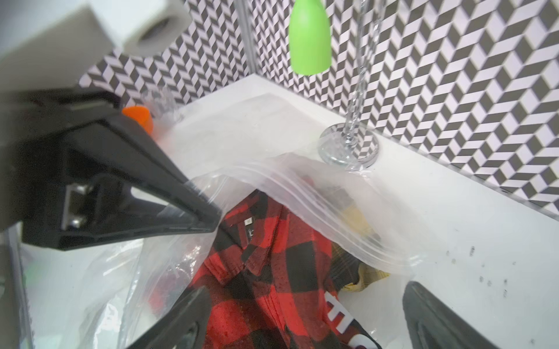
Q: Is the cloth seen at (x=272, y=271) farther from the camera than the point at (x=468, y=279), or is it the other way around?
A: the point at (x=468, y=279)
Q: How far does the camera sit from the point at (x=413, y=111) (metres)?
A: approx. 0.433m
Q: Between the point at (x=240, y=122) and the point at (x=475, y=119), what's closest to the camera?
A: the point at (x=475, y=119)
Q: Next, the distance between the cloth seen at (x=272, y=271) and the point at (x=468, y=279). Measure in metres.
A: approx. 0.311m
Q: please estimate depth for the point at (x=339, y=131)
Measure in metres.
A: approx. 0.518m
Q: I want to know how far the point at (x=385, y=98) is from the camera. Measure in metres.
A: approx. 0.462m
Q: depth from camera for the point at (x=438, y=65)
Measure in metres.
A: approx. 0.361m
